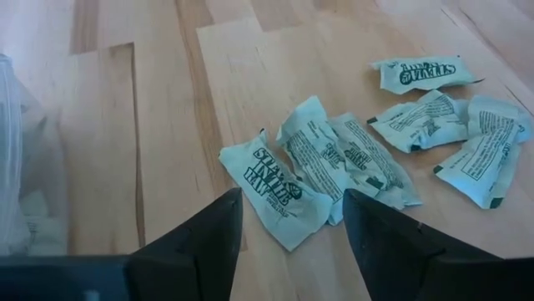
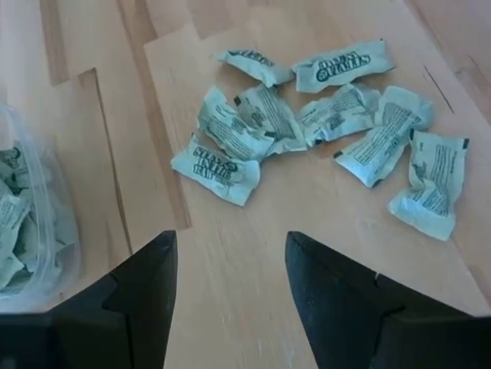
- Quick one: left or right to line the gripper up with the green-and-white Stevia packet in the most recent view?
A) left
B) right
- B
